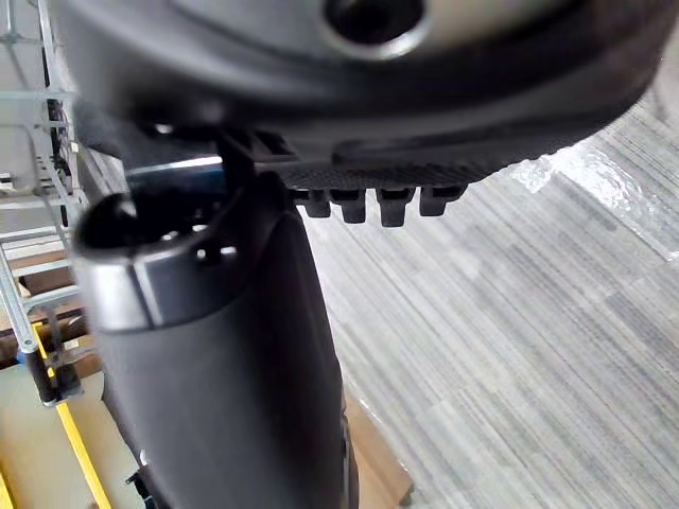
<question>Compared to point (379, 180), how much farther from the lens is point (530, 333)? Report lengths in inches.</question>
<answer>24.7</answer>
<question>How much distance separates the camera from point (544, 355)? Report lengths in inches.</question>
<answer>27.5</answer>
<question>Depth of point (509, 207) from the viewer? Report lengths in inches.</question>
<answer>27.2</answer>
